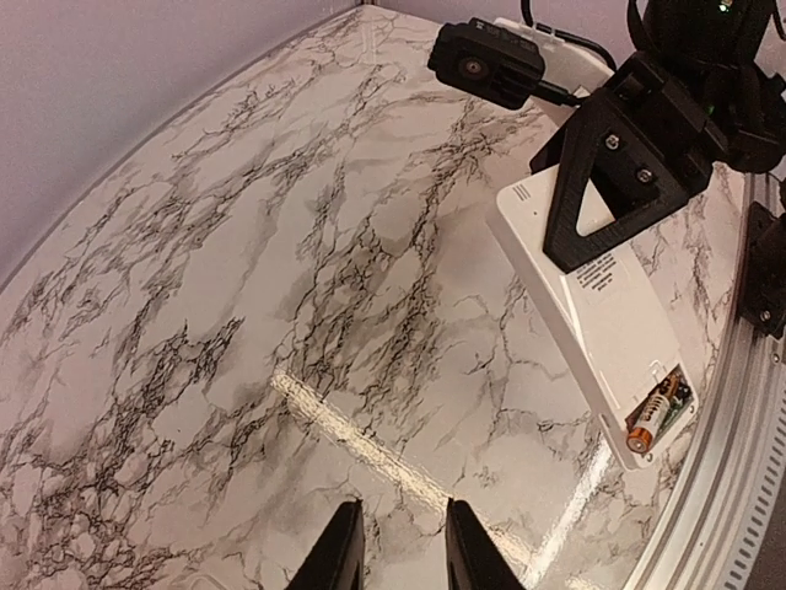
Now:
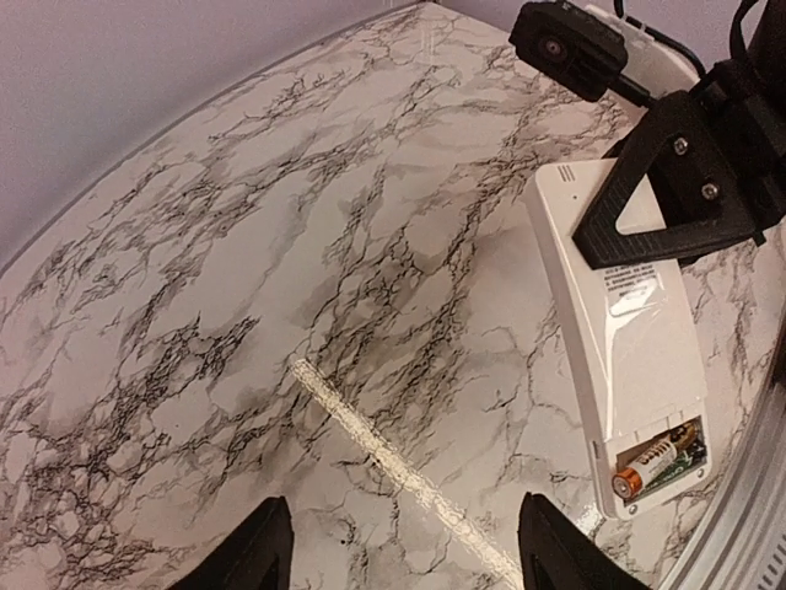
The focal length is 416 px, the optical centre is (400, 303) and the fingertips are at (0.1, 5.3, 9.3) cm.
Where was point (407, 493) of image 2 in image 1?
[405, 461]
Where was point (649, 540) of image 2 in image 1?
[641, 475]
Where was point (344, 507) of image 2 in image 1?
[349, 482]
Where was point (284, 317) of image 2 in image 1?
[267, 314]
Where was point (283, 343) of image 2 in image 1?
[269, 337]
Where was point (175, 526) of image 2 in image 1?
[189, 528]
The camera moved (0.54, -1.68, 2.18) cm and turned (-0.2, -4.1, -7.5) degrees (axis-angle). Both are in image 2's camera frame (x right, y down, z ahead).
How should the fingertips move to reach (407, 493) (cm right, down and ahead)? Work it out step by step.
Same point in image 1: (405, 461)
Lens distortion: too large to triangulate
Estimated depth: about 26.6 cm
Right of the camera: about 0.4 cm
Down from the camera: about 13.0 cm
From the fingertips = (right, down, depth) - fingertips = (0.4, 13.0, 26.6) - (0.1, 5.3, 9.3) = (0.3, 7.7, 17.3) cm
Between the fingers? no
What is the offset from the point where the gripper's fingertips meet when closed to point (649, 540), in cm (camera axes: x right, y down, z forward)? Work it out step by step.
Same point in image 1: (641, 475)
Lens distortion: too large to triangulate
Estimated depth: about 23.9 cm
Right of the camera: about 18.7 cm
Down from the camera: about 17.8 cm
From the fingertips = (right, down, depth) - fingertips = (18.7, 17.8, 23.9) - (0.1, 5.3, 9.3) = (18.6, 12.5, 14.6) cm
Between the fingers? no
